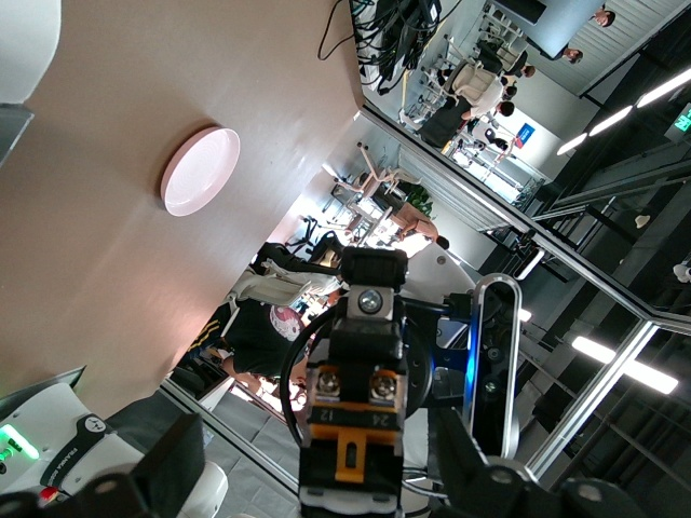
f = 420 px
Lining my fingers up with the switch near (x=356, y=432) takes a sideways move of 0.5 inches to the right.
